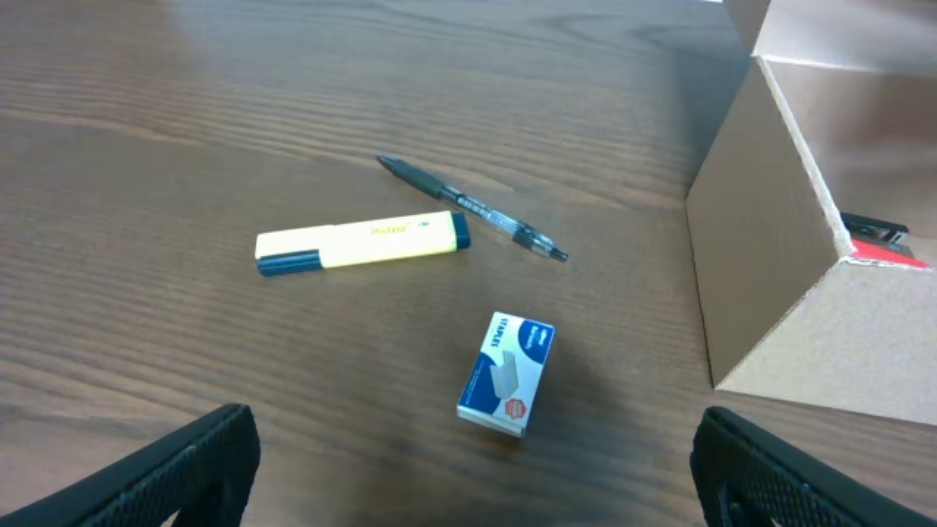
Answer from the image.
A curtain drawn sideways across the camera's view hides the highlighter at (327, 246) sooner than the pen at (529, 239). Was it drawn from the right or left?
left
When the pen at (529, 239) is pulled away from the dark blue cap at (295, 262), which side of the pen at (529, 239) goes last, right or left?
left
